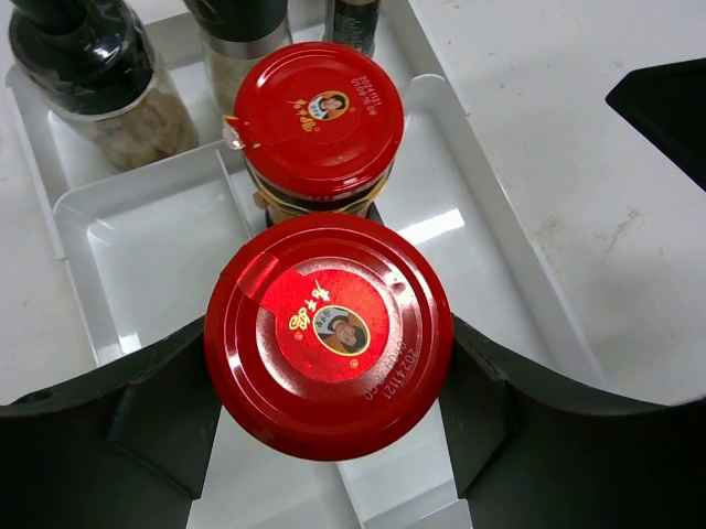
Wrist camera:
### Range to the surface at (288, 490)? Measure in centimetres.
Close to 26.1 cm.

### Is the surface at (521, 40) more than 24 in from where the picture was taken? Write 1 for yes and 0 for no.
0

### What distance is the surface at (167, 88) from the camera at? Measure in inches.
Its depth is about 9.7 in.

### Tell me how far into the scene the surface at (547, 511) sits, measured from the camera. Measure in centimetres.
That's 6.9 cm.

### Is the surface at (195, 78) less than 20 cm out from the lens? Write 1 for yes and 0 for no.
0

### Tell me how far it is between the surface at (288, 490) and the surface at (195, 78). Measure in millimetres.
Best guess: 291 mm.

